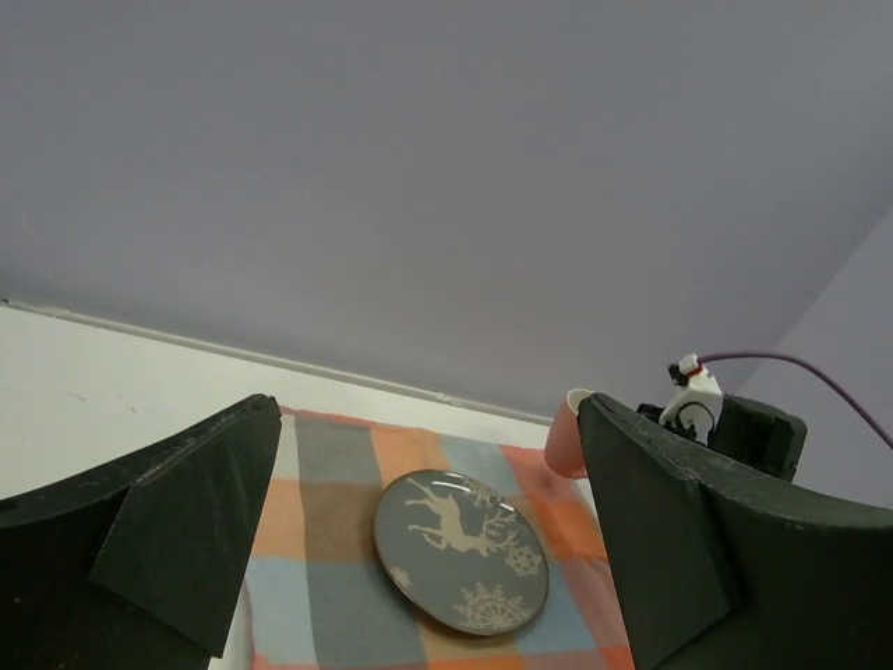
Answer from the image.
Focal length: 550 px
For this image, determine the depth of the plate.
23.8 in

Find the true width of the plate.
8.2 in

